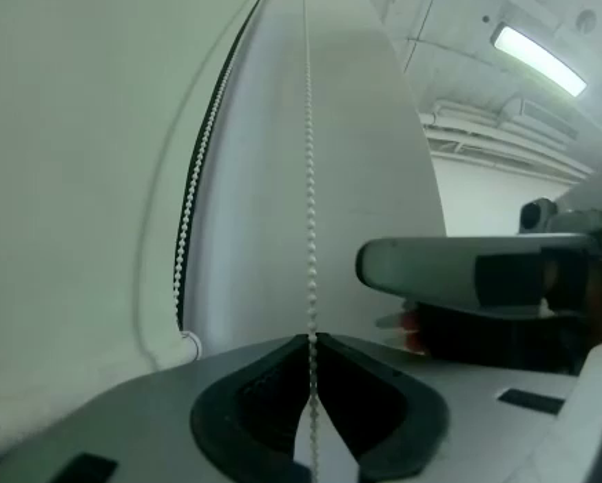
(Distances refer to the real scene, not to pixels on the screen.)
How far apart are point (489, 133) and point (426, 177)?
7.425 feet

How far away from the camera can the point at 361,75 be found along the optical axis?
0.205 meters

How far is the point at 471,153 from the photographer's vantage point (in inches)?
68.62

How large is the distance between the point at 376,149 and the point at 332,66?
5.35 inches

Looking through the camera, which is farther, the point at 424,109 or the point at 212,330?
the point at 424,109

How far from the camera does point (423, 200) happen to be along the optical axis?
16.8cm

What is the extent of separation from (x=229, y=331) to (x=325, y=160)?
16.8 centimetres

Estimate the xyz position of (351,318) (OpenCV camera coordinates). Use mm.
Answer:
(39, 59, 152)

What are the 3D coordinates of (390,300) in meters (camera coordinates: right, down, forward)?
(0.070, 0.046, 0.152)

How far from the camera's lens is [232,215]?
173mm

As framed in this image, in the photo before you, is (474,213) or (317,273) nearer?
(317,273)

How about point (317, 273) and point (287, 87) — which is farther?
point (287, 87)

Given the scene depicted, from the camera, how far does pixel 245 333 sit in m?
0.154

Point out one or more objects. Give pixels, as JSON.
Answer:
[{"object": "bead chain", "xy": [312, 232]}]

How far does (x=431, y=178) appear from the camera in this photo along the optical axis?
0.172 meters

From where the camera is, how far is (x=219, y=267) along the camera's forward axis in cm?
16.5

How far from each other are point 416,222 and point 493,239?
0.350 feet

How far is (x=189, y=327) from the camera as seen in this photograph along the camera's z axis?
0.152m
